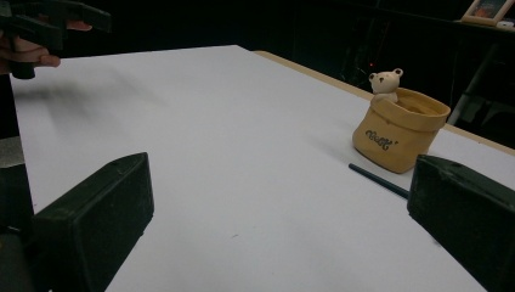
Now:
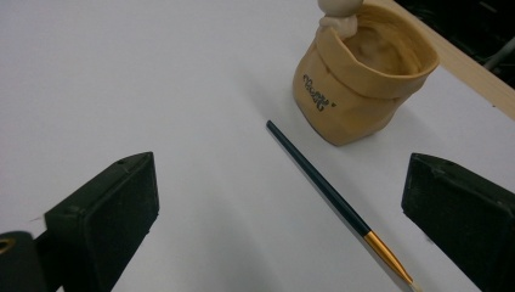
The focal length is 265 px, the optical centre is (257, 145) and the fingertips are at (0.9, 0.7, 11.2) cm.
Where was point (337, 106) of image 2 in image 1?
[398, 143]
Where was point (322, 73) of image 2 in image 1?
[383, 125]
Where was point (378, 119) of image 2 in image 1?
[424, 148]
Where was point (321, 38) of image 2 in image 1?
[378, 105]
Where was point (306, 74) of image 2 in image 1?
[369, 130]
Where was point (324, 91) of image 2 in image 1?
[387, 136]
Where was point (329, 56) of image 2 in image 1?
[388, 113]
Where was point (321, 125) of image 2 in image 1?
[387, 161]
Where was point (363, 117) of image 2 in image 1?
[417, 147]
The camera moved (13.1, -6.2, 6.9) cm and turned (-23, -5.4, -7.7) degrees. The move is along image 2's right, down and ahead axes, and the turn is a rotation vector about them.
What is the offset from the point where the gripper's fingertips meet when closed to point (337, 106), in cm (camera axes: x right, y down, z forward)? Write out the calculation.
Same point in image 1: (398, 143)
Lens distortion: small
Without the rotation = (398, 143) rotated by (23, 5.4, 7.7) degrees = (451, 51)
Shift in x = 451 - 337 = 114 px
Pixels from centre = 451 - 257 = 194 px
Depth = (focal length × move right - pixels from centre × move ahead) / shift = (265 × 13.1 - 194 × 6.9) / 114 = (3471.5 - 1338.6) / 114 = 2132.9 / 114 = 18.7 cm
Right of the camera = (x - centre x) × depth / focal length = (337 - 257) × 18.7 / 265 = 5.6 cm
Down from the camera = (y - centre y) × depth / focal length = (106 - 145) × 18.7 / 265 = -2.8 cm
Offset = (right, down, depth) - fingertips = (5.6, -2.8, 18.7) - (0.9, 0.7, 11.2) = (4.7, -3.5, 7.5) cm
Between the fingers? no
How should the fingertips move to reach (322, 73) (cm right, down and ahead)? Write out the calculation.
Same point in image 1: (383, 125)
Lens distortion: small
Without the rotation = (383, 125) rotated by (23, 5.4, 7.7) degrees = (441, 27)
Shift in x = 441 - 322 = 119 px
Pixels from centre = 441 - 257 = 184 px
Depth = (focal length × move right - pixels from centre × move ahead) / shift = (265 × 13.1 - 184 × 6.9) / 119 = (3471.5 - 1269.6) / 119 = 2201.9 / 119 = 18.5 cm
Right of the camera = (x - centre x) × depth / focal length = (322 - 257) × 18.5 / 265 = 4.5 cm
Down from the camera = (y - centre y) × depth / focal length = (73 - 145) × 18.5 / 265 = -5.0 cm
Offset = (right, down, depth) - fingertips = (4.5, -5.0, 18.5) - (0.9, 0.7, 11.2) = (3.6, -5.7, 7.3) cm
Between the fingers? no
